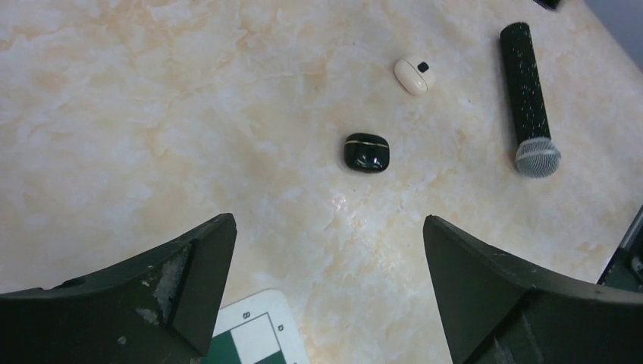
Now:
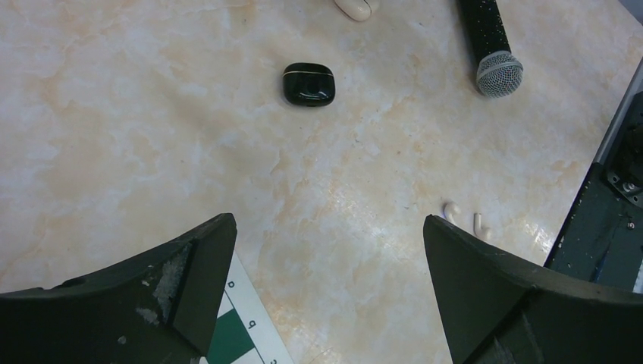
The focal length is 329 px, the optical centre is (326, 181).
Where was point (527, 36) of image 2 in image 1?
[566, 119]
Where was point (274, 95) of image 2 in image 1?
[335, 158]
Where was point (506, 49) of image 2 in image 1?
[547, 136]
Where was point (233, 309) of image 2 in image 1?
[280, 351]
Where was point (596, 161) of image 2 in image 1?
[622, 246]
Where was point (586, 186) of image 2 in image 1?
[610, 270]
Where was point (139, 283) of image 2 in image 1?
on the gripper
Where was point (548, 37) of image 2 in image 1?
[586, 121]
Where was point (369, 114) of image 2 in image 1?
[415, 183]
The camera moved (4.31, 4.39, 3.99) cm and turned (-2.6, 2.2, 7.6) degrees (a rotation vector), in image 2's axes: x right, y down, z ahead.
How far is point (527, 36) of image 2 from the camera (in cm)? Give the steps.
In image 1: (566, 119)
Lens distortion: small
Corrected for the turn = (566, 119) rotated by (2.6, -2.2, -7.6) degrees = (539, 75)
Parallax in y = 75 − 36 = 39 px
Pixels from centre = 75 − 181 = -106 px
Depth = (focal length × move down − pixels from centre × move ahead) / parallax = (329 × 4.39 − (-106) × 3.99) / 39 = (1444.31 − (-422.94)) / 39 = 1867.25 / 39 = 47.9 cm
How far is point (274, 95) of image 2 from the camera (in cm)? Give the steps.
In image 1: (335, 158)
Lens distortion: small
Corrected for the turn = (335, 158) rotated by (2.6, -2.2, -7.6) degrees = (318, 143)
Parallax in y = 143 − 95 = 48 px
Pixels from centre = 143 − 181 = -38 px
Depth = (focal length × move down − pixels from centre × move ahead) / parallax = (329 × 4.39 − (-38) × 3.99) / 48 = (1444.31 − (-151.62)) / 48 = 1595.93 / 48 = 33.2 cm
